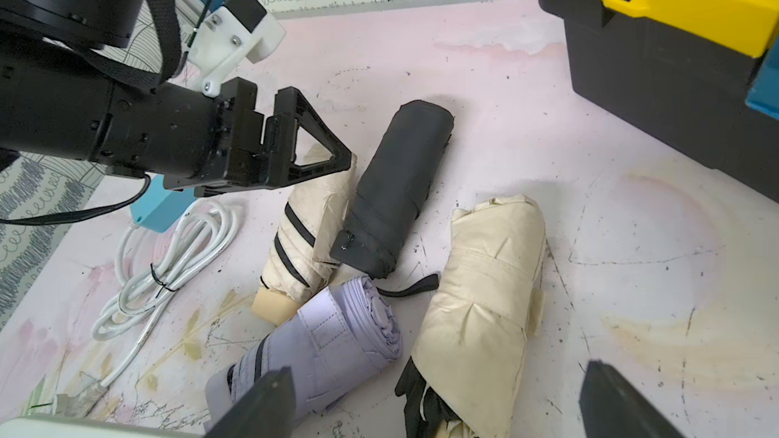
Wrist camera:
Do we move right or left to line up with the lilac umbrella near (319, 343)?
Left.
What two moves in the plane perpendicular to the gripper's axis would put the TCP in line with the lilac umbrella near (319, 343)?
87 mm left, 144 mm down.
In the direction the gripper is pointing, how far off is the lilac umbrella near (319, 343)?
Approximately 134 mm.
